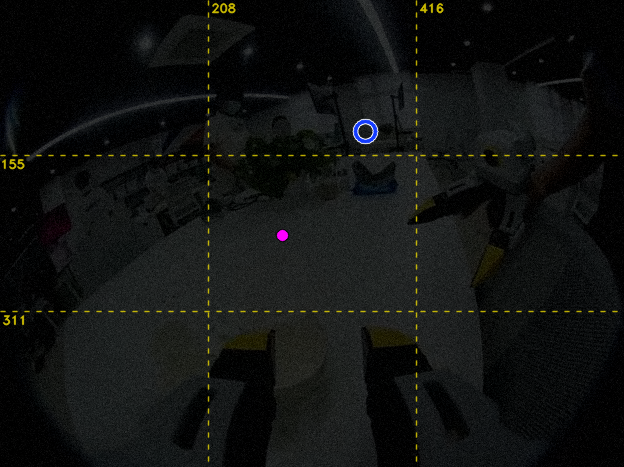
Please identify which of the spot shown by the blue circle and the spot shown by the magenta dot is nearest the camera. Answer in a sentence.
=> Of the spot shown by the blue circle and the spot shown by the magenta dot, the camera is closer to the spot shown by the magenta dot.
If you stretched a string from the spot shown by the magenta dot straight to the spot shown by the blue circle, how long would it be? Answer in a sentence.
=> As the crow flies, the spot shown by the magenta dot to the spot shown by the blue circle is 547.3 centimetres.
